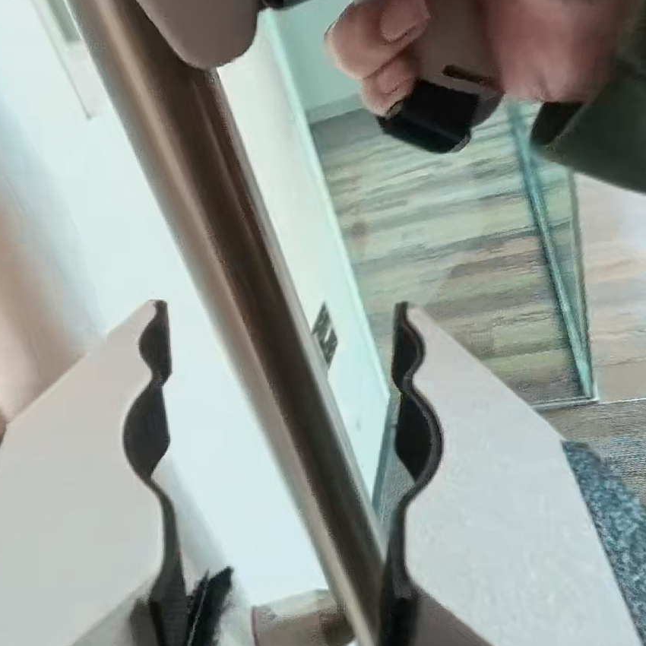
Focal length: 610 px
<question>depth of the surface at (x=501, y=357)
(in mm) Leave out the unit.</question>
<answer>1987</answer>
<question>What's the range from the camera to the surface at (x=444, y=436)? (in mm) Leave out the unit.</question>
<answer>94</answer>
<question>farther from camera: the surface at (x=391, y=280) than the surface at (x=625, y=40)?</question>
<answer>Yep.</answer>
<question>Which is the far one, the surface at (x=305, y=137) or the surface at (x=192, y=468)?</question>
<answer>surface at (x=305, y=137)</answer>
